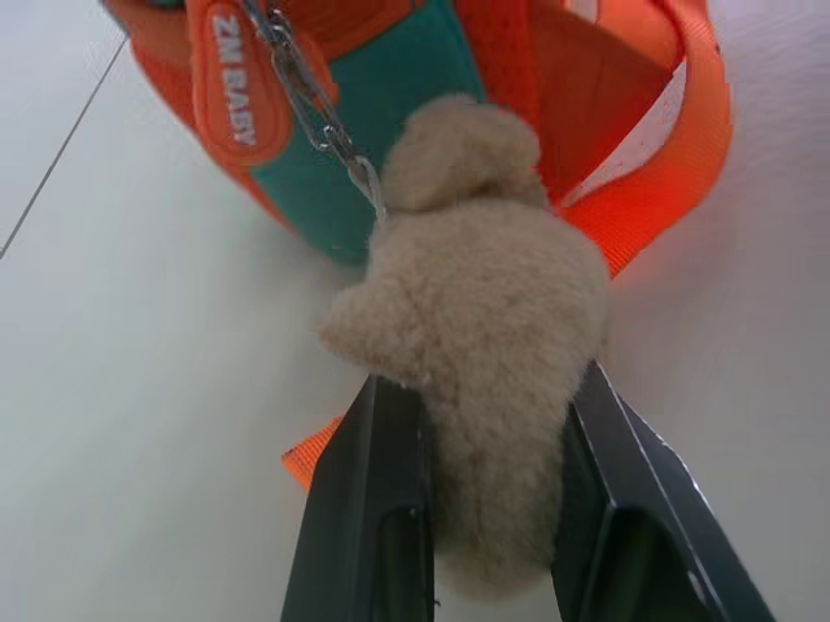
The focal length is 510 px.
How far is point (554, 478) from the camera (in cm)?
6.4
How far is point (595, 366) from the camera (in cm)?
7.2
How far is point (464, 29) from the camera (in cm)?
9.8
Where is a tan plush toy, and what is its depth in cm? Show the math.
Location: (493, 312)
Edges: (329, 310), (583, 373)
Span in pixels = sqrt((583 - 329)^2 + (373 - 310)^2) = 262 px
True span ≈ 3.6 cm
Distance from the camera = focal length * true span / span in pixels = 510 * 3.6 / 262 = 7.0 cm
